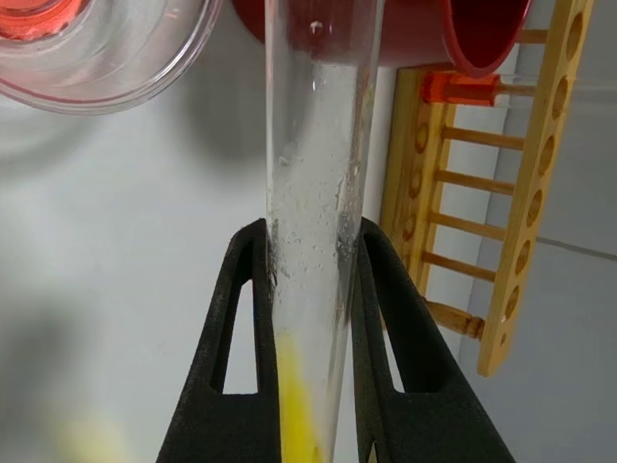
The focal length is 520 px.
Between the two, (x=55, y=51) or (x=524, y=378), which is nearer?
(x=55, y=51)

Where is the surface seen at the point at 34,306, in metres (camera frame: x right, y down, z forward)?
(-0.091, 0.025, 0.162)

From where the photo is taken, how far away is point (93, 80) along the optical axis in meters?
0.161

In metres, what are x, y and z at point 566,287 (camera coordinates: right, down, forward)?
(0.237, 0.053, 0.496)

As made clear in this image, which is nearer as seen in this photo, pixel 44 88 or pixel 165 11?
pixel 44 88

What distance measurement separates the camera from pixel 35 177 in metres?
0.153

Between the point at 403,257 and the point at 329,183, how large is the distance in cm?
21.8

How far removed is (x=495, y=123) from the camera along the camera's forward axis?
0.478 meters

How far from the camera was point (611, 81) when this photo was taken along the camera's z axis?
17.43 inches

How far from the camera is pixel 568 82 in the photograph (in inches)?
11.10

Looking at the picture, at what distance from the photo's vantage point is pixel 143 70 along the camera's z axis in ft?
0.557

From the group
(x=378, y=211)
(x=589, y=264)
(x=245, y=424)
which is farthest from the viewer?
(x=589, y=264)

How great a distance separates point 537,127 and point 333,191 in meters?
0.168

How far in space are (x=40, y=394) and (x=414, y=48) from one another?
171 mm

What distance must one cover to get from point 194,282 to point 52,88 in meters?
0.103

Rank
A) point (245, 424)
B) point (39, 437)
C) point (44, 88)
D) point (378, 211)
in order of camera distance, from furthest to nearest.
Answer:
point (378, 211) > point (39, 437) > point (44, 88) > point (245, 424)

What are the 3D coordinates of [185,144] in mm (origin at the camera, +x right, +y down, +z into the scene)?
(-48, -34, 200)

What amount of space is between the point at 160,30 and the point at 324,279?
0.336 ft

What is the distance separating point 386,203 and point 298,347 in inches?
7.24

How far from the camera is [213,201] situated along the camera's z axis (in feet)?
0.724

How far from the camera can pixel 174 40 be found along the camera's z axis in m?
0.181

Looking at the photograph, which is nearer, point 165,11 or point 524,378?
point 165,11

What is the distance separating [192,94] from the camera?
0.197 metres
